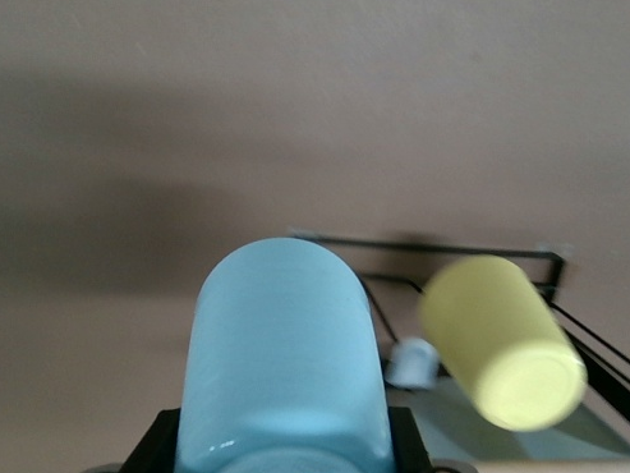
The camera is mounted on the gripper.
1. Give a pixel on the light blue cup, and its distance along the optical axis in mm.
(285, 389), 124 mm
2. Locate a grey-capped peg with one point.
(410, 364)
3. Find the distance between the spot at pixel (138, 161) and the camera. (in mm) Roughly is fine. Just the number.
339
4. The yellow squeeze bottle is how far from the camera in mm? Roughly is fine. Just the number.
not found
5. What is the depth value of the yellow tumbler in mm? Roughly is fine. Just the number.
251
